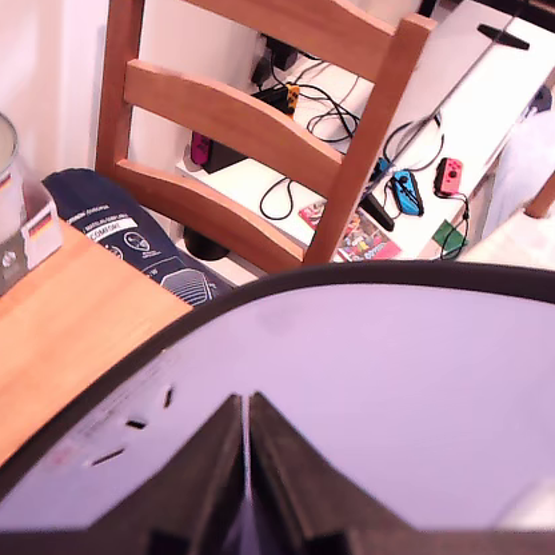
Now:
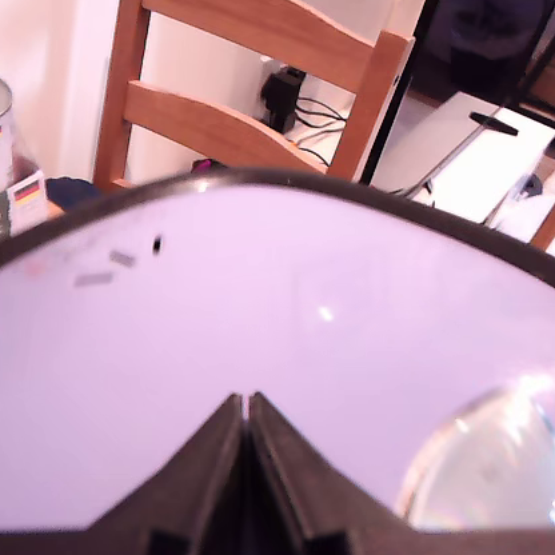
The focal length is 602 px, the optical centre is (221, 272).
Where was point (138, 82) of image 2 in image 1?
[136, 61]
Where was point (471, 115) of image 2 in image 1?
[480, 27]
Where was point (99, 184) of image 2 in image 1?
[102, 169]
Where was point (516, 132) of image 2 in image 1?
[527, 46]
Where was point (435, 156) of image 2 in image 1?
[445, 83]
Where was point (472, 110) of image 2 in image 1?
[482, 21]
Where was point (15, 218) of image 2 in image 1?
[31, 252]
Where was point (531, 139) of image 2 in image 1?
[542, 54]
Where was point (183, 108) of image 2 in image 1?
[187, 91]
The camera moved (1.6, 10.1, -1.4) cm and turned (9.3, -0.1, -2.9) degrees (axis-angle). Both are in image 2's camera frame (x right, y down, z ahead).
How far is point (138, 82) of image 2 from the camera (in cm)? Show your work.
Match in image 1: (136, 61)
Lens distortion: small
Corrected for the turn = (136, 61) rotated by (-9.3, 0.1, 2.9) degrees = (149, 162)
Shift in y = 162 − 82 = 80 px
Pixels from centre = 162 − 272 = -110 px
Depth = (focal length × move down − pixels from centre × move ahead) ÷ shift = (602 × 10.1 − (-110) × (-1.4)) ÷ 80 = (6080.2 − 154) ÷ 80 = 5926.2 ÷ 80 = 74.1 cm
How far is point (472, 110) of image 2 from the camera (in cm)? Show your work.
Match in image 1: (482, 21)
Lens distortion: small
Corrected for the turn = (482, 21) rotated by (-9.3, 0.1, 2.9) degrees = (480, 142)
Shift in y = 142 − 110 = 32 px
Pixels from centre = 142 − 272 = -130 px
Depth = (focal length × move down − pixels from centre × move ahead) ÷ shift = (602 × 10.1 − (-130) × (-1.4)) ÷ 32 = (6080.2 − 182) ÷ 32 = 5898.2 ÷ 32 = 184.3 cm
